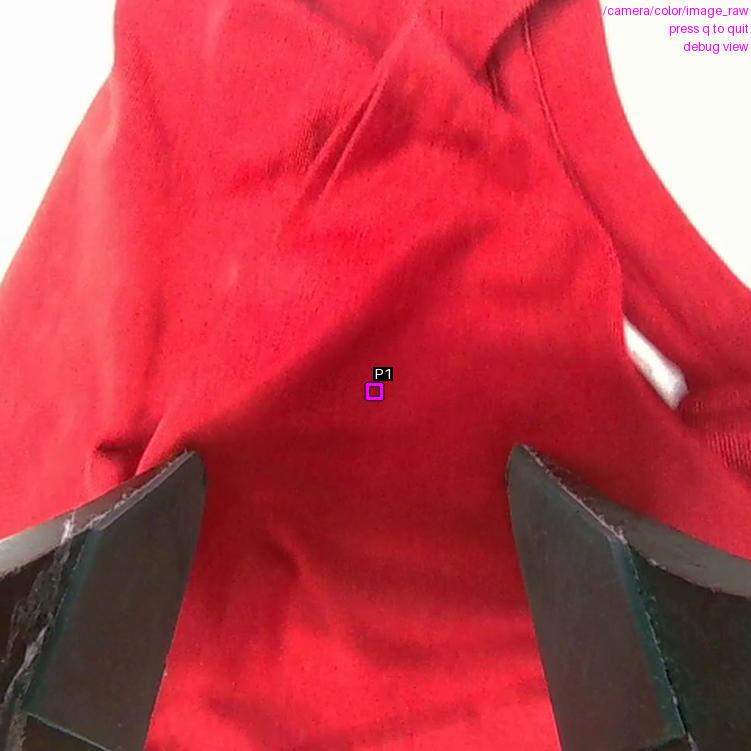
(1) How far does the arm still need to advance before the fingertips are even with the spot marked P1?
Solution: That'd be 9 mm.
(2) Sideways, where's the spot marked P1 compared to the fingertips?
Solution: It's 5 mm right.
